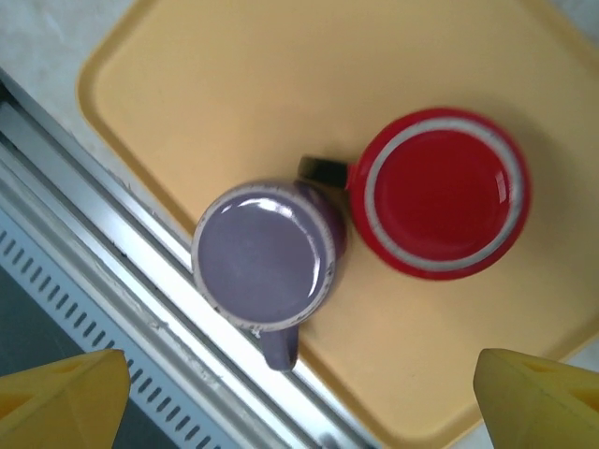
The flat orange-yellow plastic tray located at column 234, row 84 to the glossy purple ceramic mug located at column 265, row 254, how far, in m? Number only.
0.143
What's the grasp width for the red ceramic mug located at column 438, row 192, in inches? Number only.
3.1
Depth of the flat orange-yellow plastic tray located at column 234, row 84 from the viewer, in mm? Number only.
262
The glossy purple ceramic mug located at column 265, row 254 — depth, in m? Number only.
0.183
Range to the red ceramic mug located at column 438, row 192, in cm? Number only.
16.8
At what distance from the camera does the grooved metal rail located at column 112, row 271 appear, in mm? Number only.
293
